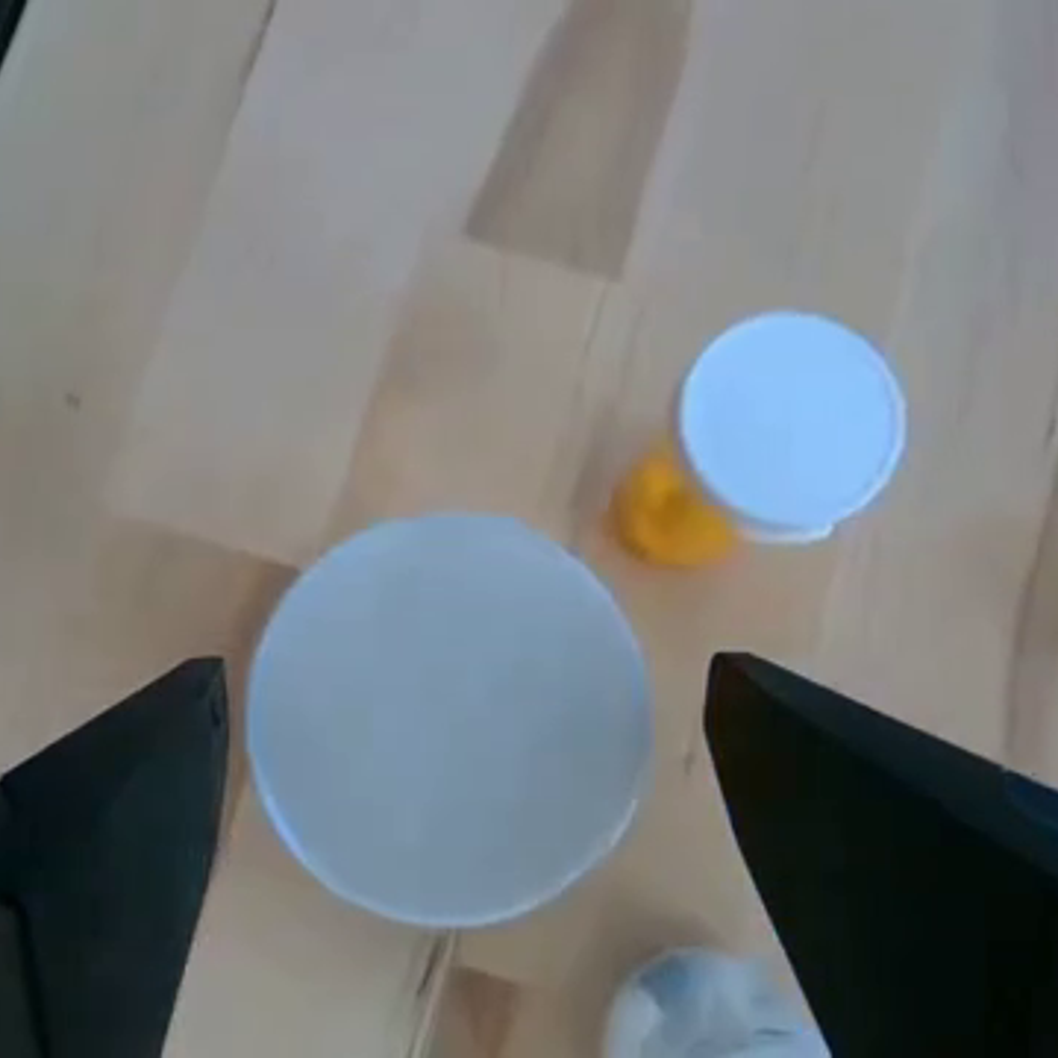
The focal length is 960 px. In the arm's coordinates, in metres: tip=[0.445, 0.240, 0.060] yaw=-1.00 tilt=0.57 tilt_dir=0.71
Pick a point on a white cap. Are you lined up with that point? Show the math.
White cap: at (445, 715)
Spot straight below the gripper: (480, 692)
Error right in the image ≈ -0.004 m
Error up in the image ≈ -0.002 m
Image right, in the arm's axes = (cos(yaw), sin(yaw)) = (cos(-1.00), sin(-1.00)) = (0.540, -0.841)
Image up, in the arm's axes = (-sin(yaw), cos(yaw)) = (0.841, 0.540)
Move = error right · image right + error up · image up = -0.004 · (0.540, -0.841) + (-0.002) · (0.841, 0.540) = (-0.004, 0.002) m
Goal = tip + move = (0.445, 0.240) + (-0.004, 0.002) = (0.441, 0.242) m
Length of the move = √((-0.004)² + 0.002²) = 0.004 m
Lined up (within 0.02 m)? 0.004 < 0.02, so yes
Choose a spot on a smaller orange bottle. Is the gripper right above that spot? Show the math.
Smaller orange bottle: at (786, 442)
Spot straight below the gripper: (480, 692)
Error right in the image ≈ 0.036 m
Error up in the image ≈ 0.028 m
Image right, in the arm's axes = (cos(yaw), sin(yaw)) = (cos(-1.00), sin(-1.00)) = (0.540, -0.841)
Image up, in the arm's axes = (-sin(yaw), cos(yaw)) = (0.841, 0.540)
Move = error right · image right + error up · image up = 0.036 · (0.540, -0.841) + 0.028 · (0.841, 0.540) = (0.043, -0.015) m
Goal = tip + move = (0.445, 0.240) + (0.043, -0.015) = (0.488, 0.225) m
Length of the move = √(0.043² + (-0.015)²) = 0.046 m
Lined up (within 0.02 m)? 0.046 ≥ 0.02, so no
